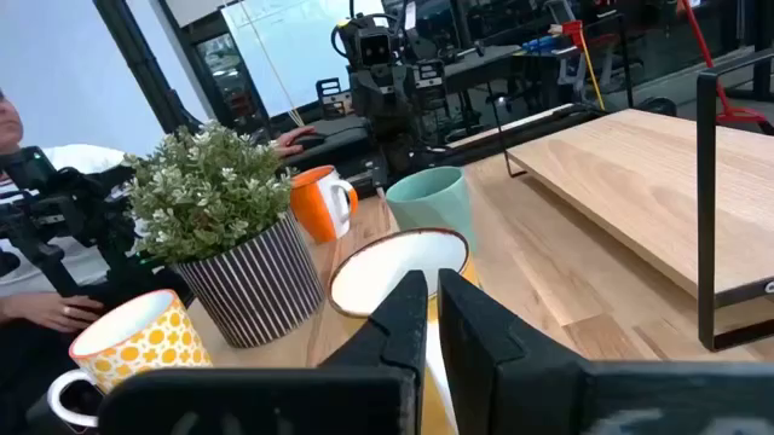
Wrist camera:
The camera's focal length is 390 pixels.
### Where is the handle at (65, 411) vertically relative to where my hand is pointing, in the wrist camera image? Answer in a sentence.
Seen from the wrist camera, the handle at (65, 411) sits off the gripper axis vertically, at 0.206 meters down.

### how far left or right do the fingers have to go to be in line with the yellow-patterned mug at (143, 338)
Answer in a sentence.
The left-right offset of the yellow-patterned mug at (143, 338) with respect to the end effector is 0.211 meters left.

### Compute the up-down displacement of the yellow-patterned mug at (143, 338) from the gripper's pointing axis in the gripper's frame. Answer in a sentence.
The vertical component of the yellow-patterned mug at (143, 338)'s offset from the gripper axis, in the wrist image, is 0.142 meters down.

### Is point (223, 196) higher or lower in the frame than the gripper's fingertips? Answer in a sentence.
Point (223, 196) is higher in the frame.

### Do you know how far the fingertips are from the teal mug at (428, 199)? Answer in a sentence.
The teal mug at (428, 199) is located 0.282 meters from the end effector's fingertips.

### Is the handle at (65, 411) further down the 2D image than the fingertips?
Yes.

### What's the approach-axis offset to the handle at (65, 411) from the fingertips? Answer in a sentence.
The fingertips would draw level with the handle at (65, 411) after a forward move of 0.147 meters.

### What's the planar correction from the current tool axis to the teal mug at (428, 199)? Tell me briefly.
Shift 0.022 meters right and 0.064 meters down.

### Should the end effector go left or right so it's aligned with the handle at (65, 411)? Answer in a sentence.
With respect to the fingers, the handle at (65, 411) is located on the left.

